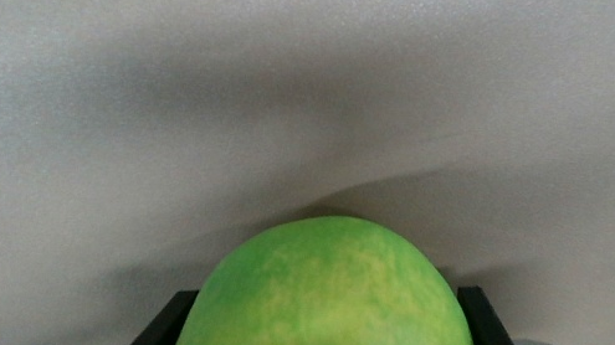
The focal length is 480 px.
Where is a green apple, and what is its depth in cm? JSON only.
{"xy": [327, 322], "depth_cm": 10.1}
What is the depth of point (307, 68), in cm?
14.3
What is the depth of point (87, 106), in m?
0.145
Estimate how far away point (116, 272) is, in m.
0.158
